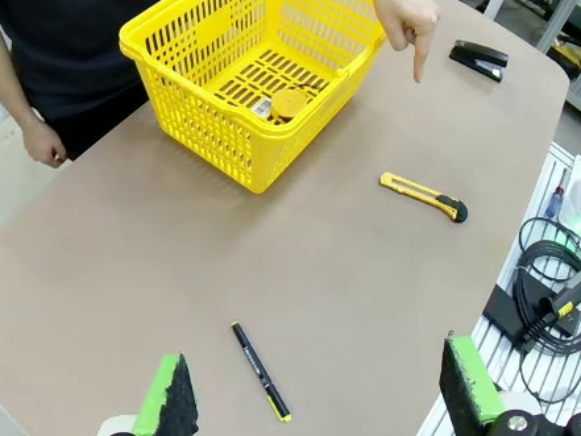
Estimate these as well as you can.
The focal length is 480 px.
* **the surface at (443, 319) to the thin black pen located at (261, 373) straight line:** 10.1 inches
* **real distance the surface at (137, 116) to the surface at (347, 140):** 13.0 inches
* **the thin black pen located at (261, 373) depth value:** 21.3 inches
